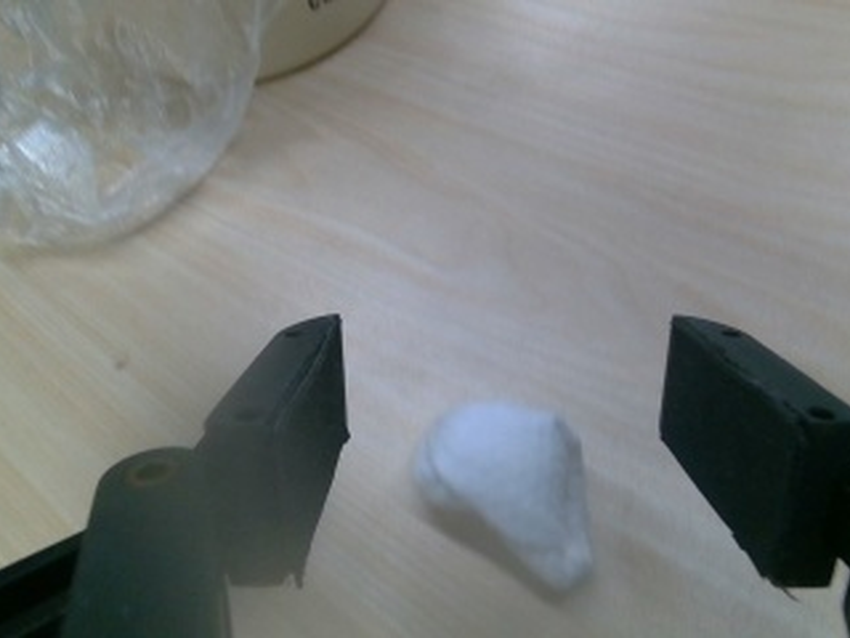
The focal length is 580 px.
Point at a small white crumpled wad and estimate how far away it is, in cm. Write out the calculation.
Position in the image: (513, 482)
Edge pixels: (432, 426), (588, 523)
Size in the image = √((588 − 432)² + (523 − 426)²) = 184 px
Physical size ≈ 4.3 cm
Depth = focal length × physical size / size in the image = 580 × 4.3 / 184 = 13.6 cm
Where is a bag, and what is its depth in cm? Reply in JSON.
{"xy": [110, 112], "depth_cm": 24.0}
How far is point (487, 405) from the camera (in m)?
0.14
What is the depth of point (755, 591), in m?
0.13
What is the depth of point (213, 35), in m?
0.21
